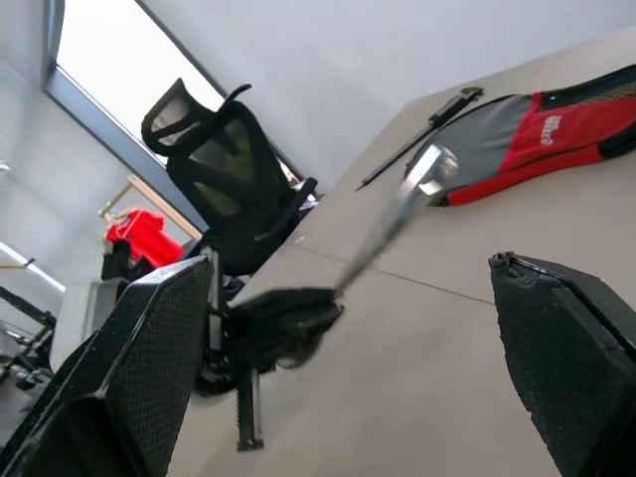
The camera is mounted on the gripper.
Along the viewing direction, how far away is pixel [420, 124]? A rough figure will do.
672 millimeters.
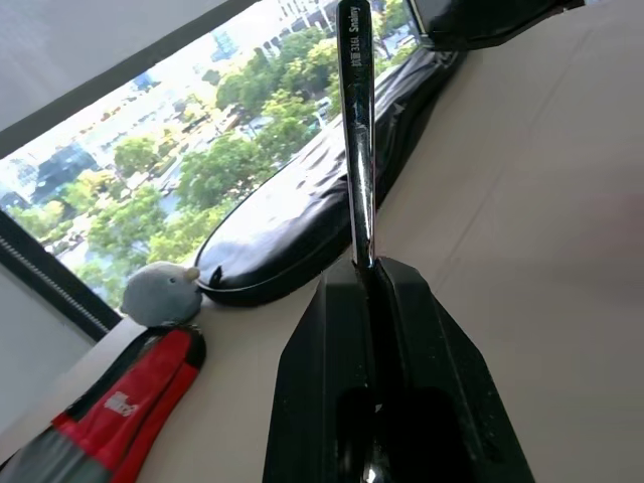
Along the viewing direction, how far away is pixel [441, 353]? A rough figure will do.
63 millimeters.
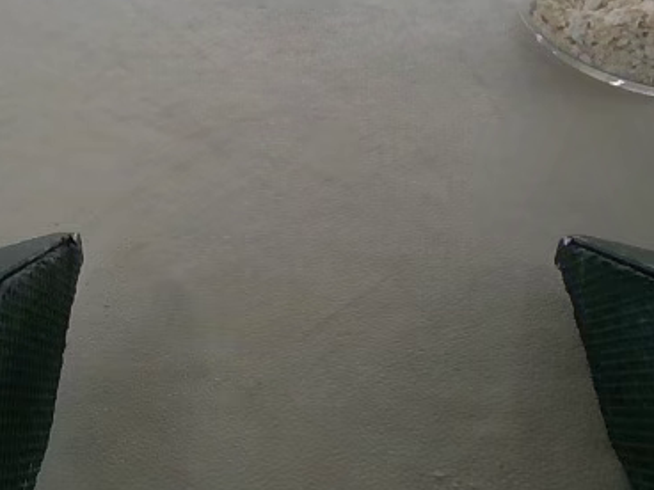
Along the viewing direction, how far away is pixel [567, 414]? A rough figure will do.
100 millimeters.
